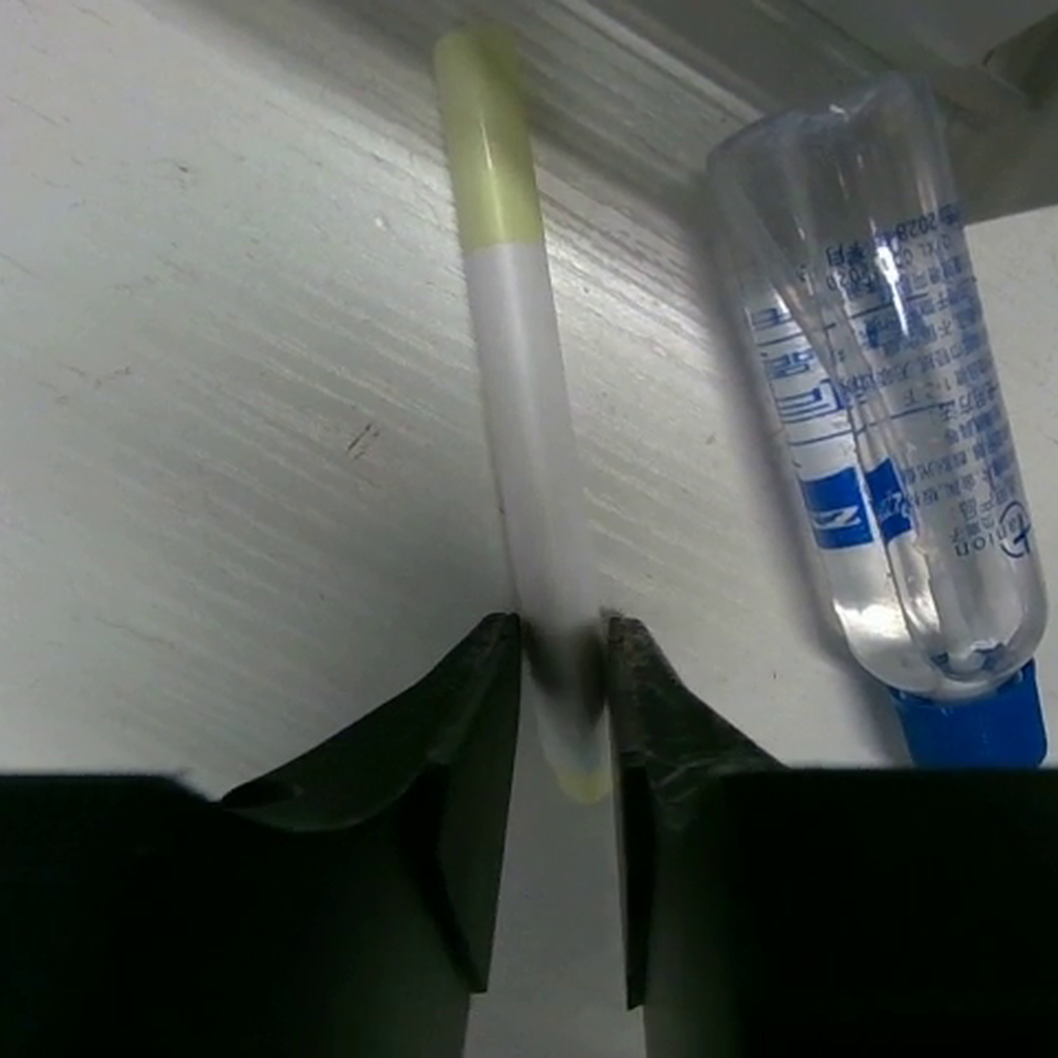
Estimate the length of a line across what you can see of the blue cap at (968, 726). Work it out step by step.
Physical size ~ 2.1 cm
Edges: (906, 738), (1041, 713)
Size in the image = sqrt((1041 - 906)**2 + (738 - 713)**2) = 137 px
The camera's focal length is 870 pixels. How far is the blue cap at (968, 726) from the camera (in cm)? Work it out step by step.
Depth = focal length * physical size / size in the image = 870 * 2.1 / 137 = 13.3 cm
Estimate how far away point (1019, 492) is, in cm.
12.7
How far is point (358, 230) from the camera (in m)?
0.135
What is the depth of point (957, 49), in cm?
11.0
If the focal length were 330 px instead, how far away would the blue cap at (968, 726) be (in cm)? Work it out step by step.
Depth = focal length * physical size / size in the image = 330 * 2.1 / 137 = 5.1 cm
